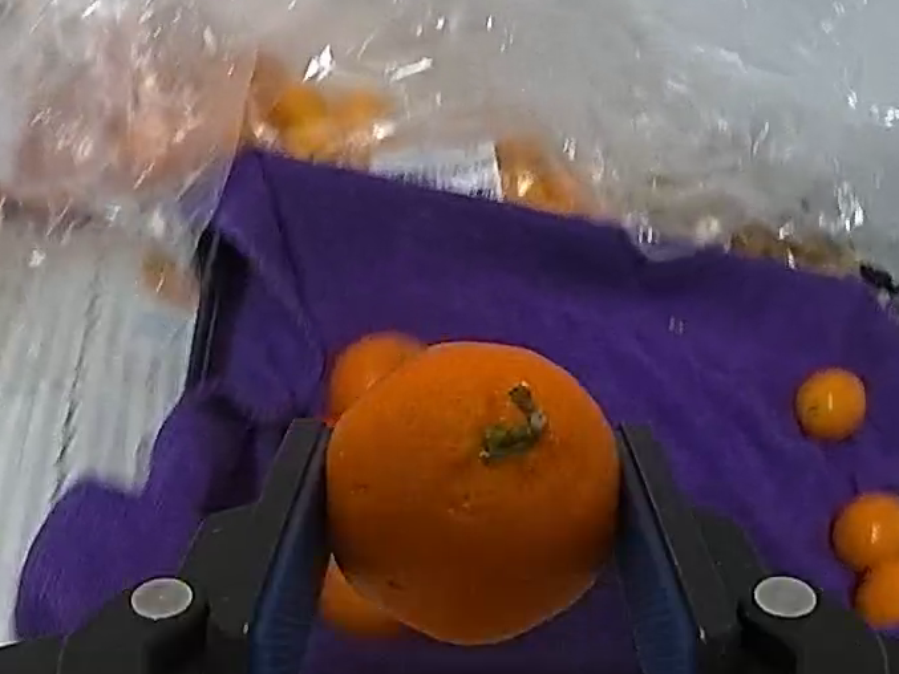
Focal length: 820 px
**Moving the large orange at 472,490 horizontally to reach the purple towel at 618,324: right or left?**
right

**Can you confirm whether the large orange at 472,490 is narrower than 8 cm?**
yes

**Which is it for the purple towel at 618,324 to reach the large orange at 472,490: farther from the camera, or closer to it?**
closer

